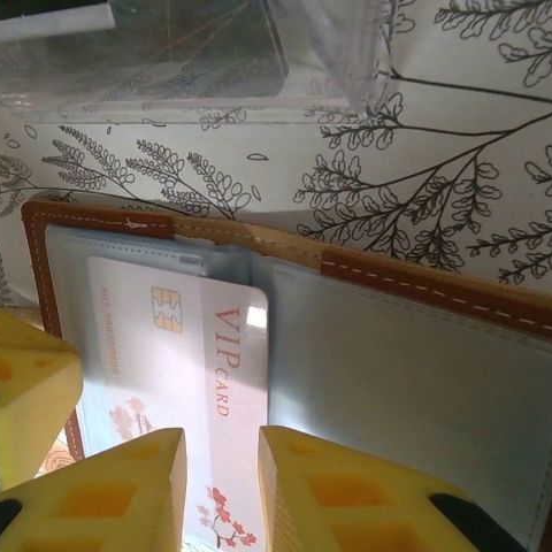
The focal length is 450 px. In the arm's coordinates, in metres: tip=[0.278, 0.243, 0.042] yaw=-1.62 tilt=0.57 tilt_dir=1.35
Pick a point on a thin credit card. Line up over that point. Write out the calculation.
Thin credit card: pixel (182, 338)
Spot straight below the gripper: (257, 407)
Error right in the image ~ -0.021 m
Error up in the image ~ 0.013 m
Image right, in the arm's axes = (cos(yaw), sin(yaw)) = (cos(-1.62), sin(-1.62)) = (-0.049, -0.999)
Image up, in the arm's axes = (-sin(yaw), cos(yaw)) = (0.999, -0.049)
Move = error right * image right + error up * image up = -0.021 * (-0.049, -0.999) + 0.013 * (0.999, -0.049) = (0.014, 0.020) m
New position = tip + move = (0.278, 0.243) + (0.014, 0.020) = (0.292, 0.263) m
Length of the move = sqrt(0.014**2 + 0.020**2) = 0.024 m
Lined up to begin with (within 0.02 m)? 0.024 >= 0.02, so no
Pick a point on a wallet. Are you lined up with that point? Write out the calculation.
Wallet: pixel (442, 374)
Spot straight below the gripper: (257, 407)
Error right in the image ~ 0.037 m
Error up in the image ~ 0.019 m
Image right, in the arm's axes = (cos(yaw), sin(yaw)) = (cos(-1.62), sin(-1.62)) = (-0.049, -0.999)
Image up, in the arm's axes = (-sin(yaw), cos(yaw)) = (0.999, -0.049)
Move = error right * image right + error up * image up = 0.037 * (-0.049, -0.999) + 0.019 * (0.999, -0.049) = (0.017, -0.038) m
New position = tip + move = (0.278, 0.243) + (0.017, -0.038) = (0.295, 0.205) m
Length of the move = sqrt(0.017**2 + (-0.038)**2) = 0.042 m
Lined up (within 0.02 m)? 0.042 >= 0.02, so no
